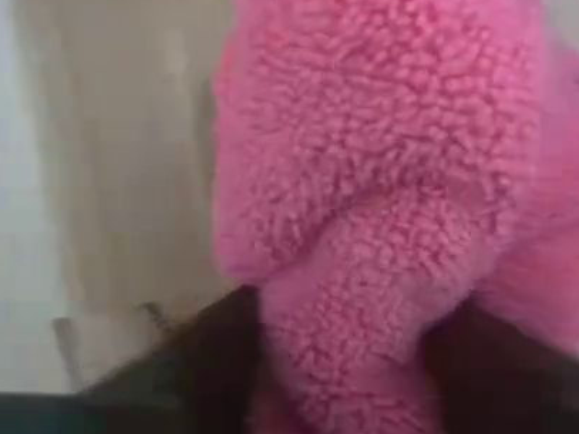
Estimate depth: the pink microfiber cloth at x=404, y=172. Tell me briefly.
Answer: It's 73 mm away.
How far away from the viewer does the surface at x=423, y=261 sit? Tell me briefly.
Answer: That's 73 mm.
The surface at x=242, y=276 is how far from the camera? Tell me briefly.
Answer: 82 mm.
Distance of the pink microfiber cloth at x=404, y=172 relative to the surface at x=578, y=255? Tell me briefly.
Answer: 47 mm
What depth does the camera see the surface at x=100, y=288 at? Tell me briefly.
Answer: I'd say 92 mm.
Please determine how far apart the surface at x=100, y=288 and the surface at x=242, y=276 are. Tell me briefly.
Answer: About 31 mm apart.
